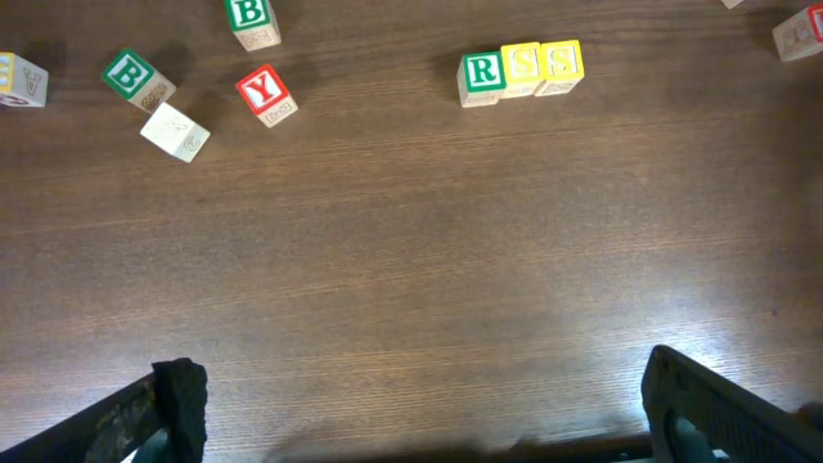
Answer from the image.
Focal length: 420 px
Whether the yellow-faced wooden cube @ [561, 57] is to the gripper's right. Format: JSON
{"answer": true}
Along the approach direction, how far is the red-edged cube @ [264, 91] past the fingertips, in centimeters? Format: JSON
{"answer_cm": 25.2}
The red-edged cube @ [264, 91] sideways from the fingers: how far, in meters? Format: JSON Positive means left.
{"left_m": 0.110}
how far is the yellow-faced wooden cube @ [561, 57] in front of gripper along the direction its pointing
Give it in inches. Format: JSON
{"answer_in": 10.7}
